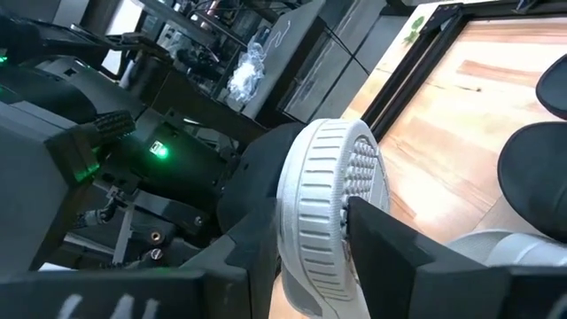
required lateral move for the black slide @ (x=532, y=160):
Right
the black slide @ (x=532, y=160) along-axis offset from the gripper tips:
126 millimetres
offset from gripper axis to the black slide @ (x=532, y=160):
Right: 192 millimetres, down: 28 millimetres
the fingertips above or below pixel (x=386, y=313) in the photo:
Above
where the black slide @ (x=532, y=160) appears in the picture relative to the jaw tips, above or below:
Above
